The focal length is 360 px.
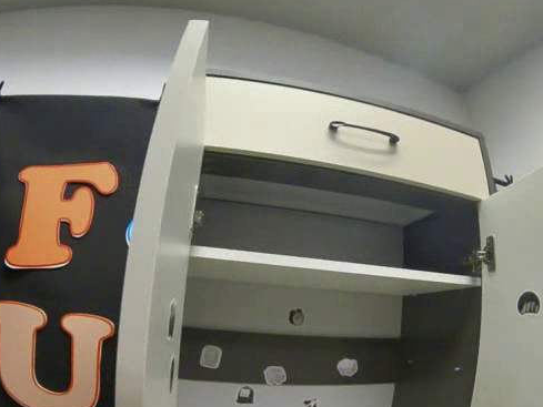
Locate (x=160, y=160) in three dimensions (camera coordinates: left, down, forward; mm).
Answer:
(58, -28, 182)

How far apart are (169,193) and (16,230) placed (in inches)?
30.30

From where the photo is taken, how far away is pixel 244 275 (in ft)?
1.917

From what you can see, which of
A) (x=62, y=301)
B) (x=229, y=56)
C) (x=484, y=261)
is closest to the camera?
(x=484, y=261)

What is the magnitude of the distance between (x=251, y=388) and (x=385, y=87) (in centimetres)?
239.2

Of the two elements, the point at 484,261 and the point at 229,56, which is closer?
the point at 484,261

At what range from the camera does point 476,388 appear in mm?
426

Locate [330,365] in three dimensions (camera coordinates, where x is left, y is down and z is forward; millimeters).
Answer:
(-129, 377, 660)

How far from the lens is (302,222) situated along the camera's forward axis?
0.746 meters

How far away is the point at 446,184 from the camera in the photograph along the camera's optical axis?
54.1 centimetres

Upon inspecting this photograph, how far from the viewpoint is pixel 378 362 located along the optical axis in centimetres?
68.3

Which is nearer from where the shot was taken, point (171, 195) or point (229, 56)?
point (171, 195)

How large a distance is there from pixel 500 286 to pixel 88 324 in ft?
2.705

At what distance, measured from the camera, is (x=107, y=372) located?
0.647 m

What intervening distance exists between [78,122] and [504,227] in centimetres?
102.9

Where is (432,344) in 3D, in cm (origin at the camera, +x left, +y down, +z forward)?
(-32.4, 29.8, 59.5)

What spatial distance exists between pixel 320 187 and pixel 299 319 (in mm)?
317

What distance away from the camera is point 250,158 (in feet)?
1.609

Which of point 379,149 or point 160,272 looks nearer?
point 160,272

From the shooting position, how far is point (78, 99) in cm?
90.4

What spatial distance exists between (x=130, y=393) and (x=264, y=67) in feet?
7.437

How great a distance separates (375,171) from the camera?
0.514m

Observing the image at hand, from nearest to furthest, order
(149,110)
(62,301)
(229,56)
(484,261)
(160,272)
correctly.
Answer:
(160,272), (484,261), (62,301), (149,110), (229,56)
